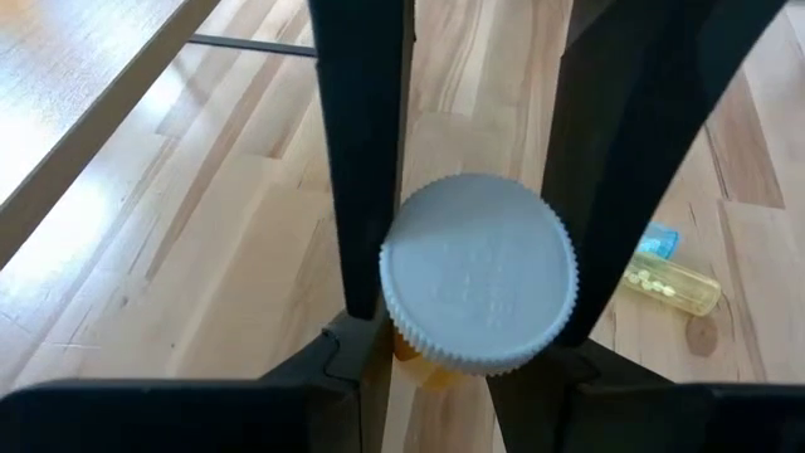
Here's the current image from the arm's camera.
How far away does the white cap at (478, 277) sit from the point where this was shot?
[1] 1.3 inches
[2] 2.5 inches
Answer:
2
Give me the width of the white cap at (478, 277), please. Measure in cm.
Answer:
3.1 centimetres
